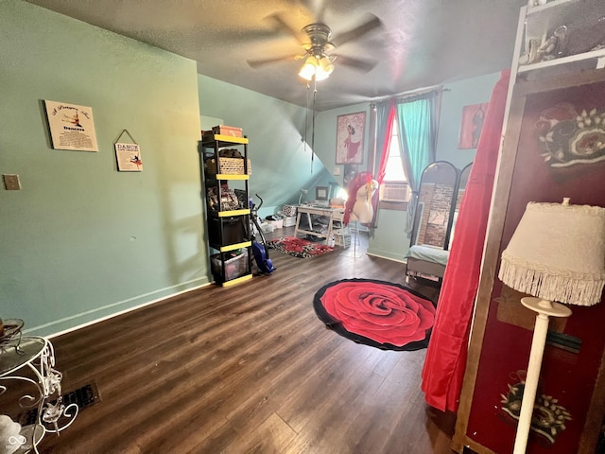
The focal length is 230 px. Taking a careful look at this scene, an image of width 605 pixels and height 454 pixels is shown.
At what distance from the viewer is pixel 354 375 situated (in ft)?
5.35

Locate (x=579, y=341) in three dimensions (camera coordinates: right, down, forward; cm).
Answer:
(105, 43, 88)

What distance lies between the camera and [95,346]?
1.88 m

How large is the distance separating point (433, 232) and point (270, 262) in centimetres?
232

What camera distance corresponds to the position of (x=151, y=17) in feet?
5.89

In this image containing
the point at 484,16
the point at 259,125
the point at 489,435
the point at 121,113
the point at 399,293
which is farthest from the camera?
the point at 259,125

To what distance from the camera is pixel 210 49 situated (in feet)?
7.45

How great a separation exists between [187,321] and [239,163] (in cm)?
178

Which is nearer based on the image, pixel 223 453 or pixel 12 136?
pixel 223 453

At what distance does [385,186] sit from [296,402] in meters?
3.30

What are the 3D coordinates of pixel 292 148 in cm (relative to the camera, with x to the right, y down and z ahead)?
(-21, -167, 501)

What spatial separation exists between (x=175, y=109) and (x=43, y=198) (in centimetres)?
139

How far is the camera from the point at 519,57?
3.09ft

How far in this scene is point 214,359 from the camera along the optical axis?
5.74 feet

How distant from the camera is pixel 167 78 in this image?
2.38 meters

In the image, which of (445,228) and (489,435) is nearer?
(489,435)

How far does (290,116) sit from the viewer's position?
4250 millimetres

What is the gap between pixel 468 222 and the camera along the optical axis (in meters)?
1.16

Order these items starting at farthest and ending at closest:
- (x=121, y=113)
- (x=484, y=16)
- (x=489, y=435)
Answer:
(x=121, y=113)
(x=484, y=16)
(x=489, y=435)

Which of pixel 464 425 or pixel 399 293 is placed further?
pixel 399 293

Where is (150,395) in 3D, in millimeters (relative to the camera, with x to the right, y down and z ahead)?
(-952, 1058, 1463)

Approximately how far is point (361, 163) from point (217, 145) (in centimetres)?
248

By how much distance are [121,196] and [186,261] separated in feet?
3.13
